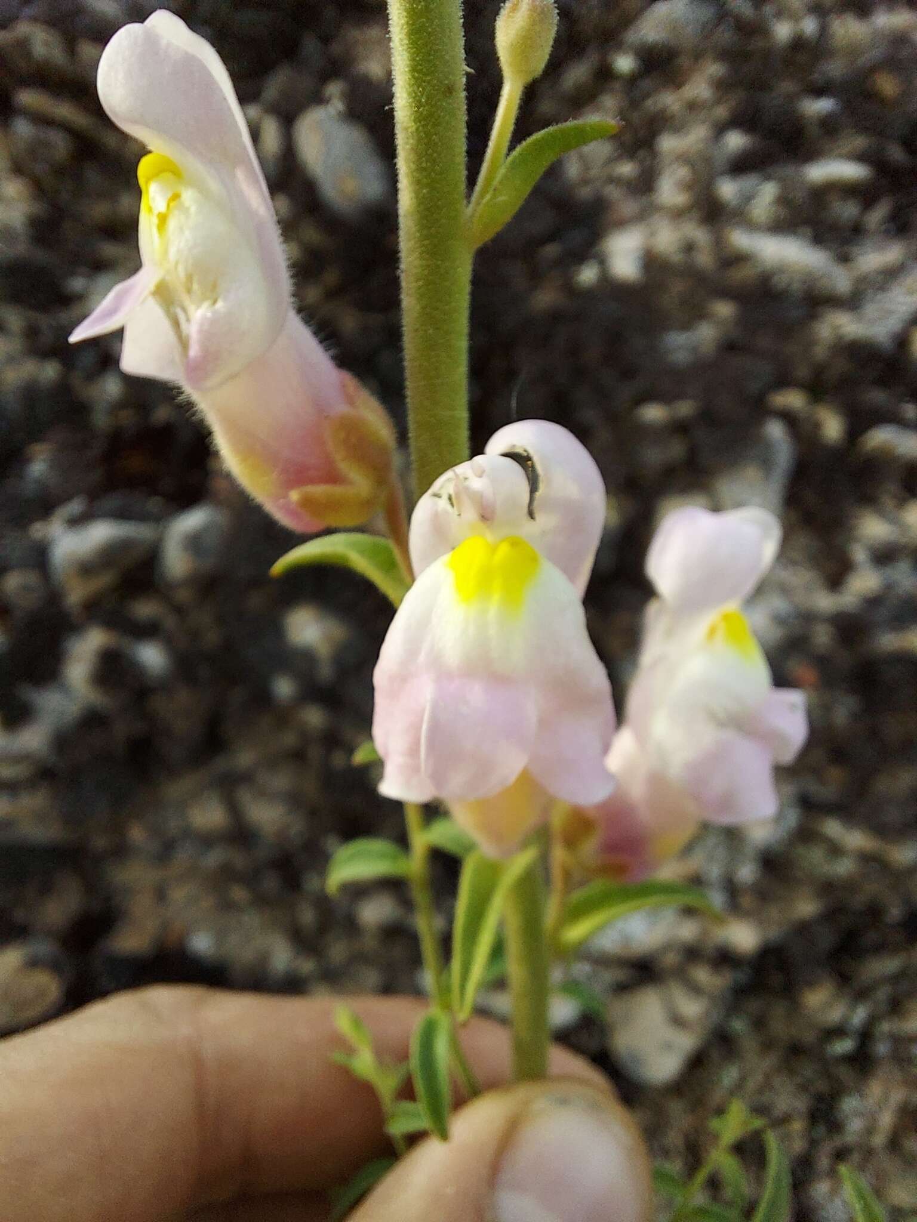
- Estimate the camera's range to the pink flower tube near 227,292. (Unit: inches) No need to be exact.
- 3 inches.
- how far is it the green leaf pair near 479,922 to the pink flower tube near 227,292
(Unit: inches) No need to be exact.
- 2 inches.
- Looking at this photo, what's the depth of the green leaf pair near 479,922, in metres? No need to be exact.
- 0.09 metres.
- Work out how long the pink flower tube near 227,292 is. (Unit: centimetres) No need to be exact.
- 3 centimetres.
